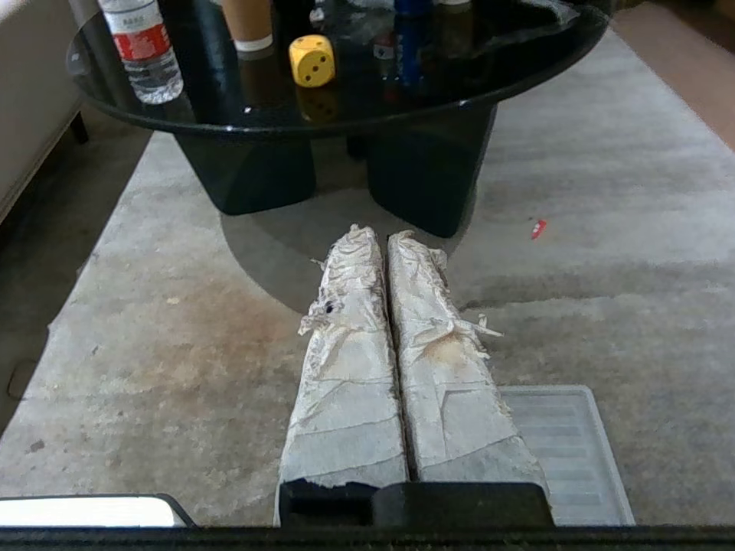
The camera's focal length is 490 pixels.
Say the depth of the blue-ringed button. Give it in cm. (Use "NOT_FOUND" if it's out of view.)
NOT_FOUND
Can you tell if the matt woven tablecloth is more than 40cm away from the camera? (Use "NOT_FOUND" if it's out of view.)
NOT_FOUND
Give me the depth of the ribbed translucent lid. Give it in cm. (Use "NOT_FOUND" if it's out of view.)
73.2
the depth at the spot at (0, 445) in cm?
78.1
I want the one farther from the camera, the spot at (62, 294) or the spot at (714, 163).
spot at (714, 163)
